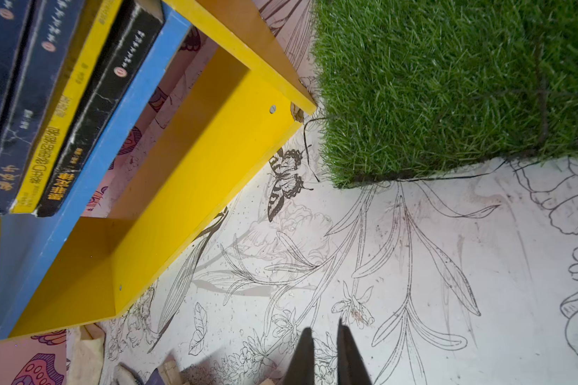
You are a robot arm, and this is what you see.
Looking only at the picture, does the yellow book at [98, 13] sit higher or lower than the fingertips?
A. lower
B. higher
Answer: B.
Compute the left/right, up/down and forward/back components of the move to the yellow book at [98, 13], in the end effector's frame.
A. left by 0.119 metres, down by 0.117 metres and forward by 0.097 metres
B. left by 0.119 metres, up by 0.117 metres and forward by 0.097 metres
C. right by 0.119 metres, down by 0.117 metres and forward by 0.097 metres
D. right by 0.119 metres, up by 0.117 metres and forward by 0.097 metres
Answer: B.
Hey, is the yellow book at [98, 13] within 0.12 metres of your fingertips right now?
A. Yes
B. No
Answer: B.
